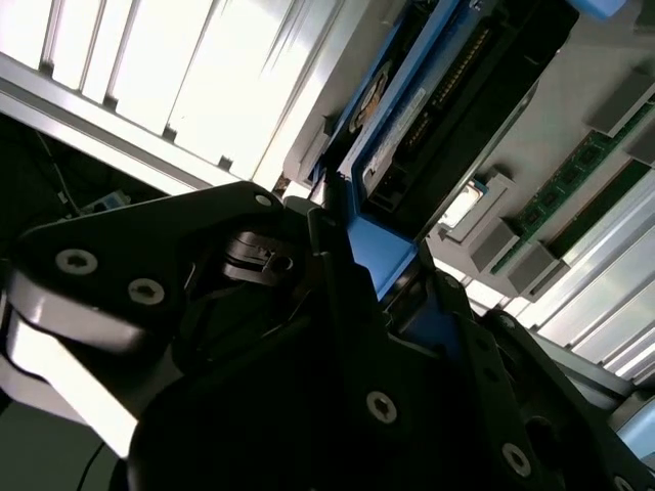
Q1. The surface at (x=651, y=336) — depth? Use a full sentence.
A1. In this image, the depth of the surface at (x=651, y=336) is roughly 13.3in.

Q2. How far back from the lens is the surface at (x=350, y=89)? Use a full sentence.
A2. The distance from the camera to the surface at (x=350, y=89) comes out to 9.5in.

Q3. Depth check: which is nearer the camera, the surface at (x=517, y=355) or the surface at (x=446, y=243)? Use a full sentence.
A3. Between the surface at (x=517, y=355) and the surface at (x=446, y=243), the lens is nearest to the surface at (x=517, y=355).

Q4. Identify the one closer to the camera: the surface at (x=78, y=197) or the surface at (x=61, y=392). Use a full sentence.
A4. Measured from the camera, the closer of the surface at (x=78, y=197) and the surface at (x=61, y=392) is the surface at (x=61, y=392).

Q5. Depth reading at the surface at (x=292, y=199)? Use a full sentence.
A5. The surface at (x=292, y=199) has a depth from the camera of 4.9in.

